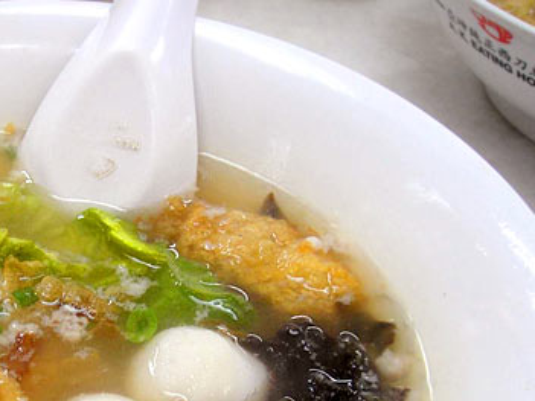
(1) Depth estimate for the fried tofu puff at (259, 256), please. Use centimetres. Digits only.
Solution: 30
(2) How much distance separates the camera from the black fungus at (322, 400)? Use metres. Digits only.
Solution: 0.28
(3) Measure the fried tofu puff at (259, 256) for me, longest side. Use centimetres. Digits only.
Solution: 6
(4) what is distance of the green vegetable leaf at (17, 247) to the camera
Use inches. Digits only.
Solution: 12
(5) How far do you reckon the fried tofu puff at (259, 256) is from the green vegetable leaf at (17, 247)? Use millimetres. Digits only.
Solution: 64
